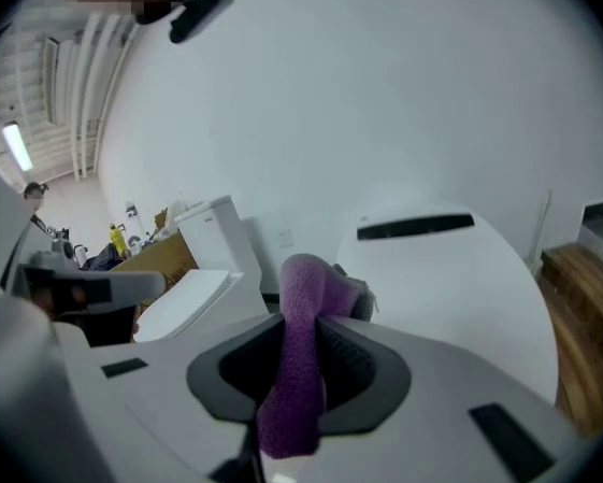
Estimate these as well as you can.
Let me know the depth of the lid at [183, 302]. (Unit: cm)
approximately 54.2cm
Compared with the spot at [325, 285], is the spot at [298, 380] closer to the camera? (Y/N)
Y
How much greater is the camera distance to the spot at [389, 144] than to the spot at [398, 221] in cm?
approximately 8.3cm
